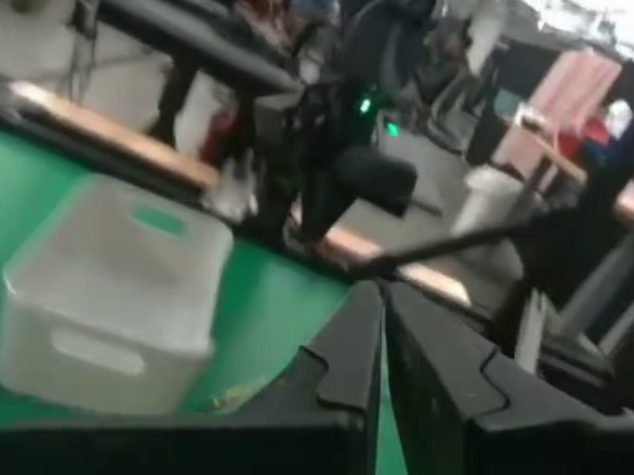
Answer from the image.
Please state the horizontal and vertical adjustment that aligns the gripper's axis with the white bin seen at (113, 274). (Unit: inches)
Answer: 8.6 in left, 6.6 in down
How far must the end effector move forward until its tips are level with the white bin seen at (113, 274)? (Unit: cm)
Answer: approx. 34.8 cm
